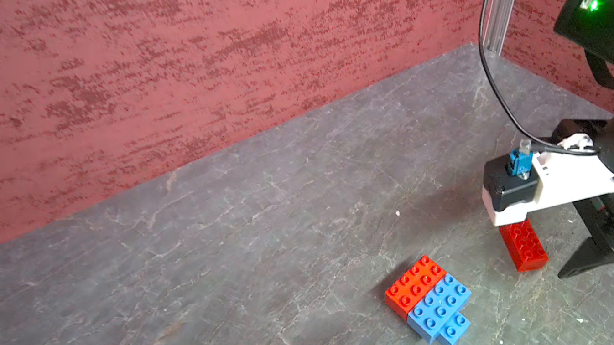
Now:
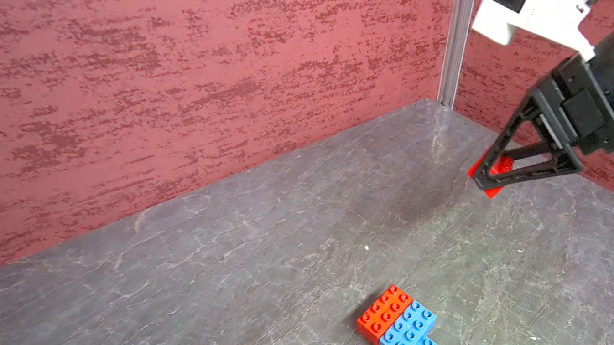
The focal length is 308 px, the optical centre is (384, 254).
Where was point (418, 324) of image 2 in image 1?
[450, 300]
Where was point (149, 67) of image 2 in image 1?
[170, 12]
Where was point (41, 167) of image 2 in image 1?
[75, 124]
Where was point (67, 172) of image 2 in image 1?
[99, 129]
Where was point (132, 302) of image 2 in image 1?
[165, 262]
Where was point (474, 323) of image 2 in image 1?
[512, 300]
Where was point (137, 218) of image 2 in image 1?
[169, 177]
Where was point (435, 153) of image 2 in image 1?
[477, 107]
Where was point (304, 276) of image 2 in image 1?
[331, 242]
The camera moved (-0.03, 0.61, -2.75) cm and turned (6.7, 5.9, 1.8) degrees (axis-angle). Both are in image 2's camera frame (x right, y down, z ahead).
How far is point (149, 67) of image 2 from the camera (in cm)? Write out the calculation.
Match in image 1: (170, 12)
Lens distortion: small, but non-square pixels can throw off triangulation
Estimated depth ≈ 39.7 cm
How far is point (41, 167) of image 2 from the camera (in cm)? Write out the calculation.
Match in image 1: (75, 124)
Lens distortion: small, but non-square pixels can throw off triangulation
Estimated depth ≈ 38.4 cm
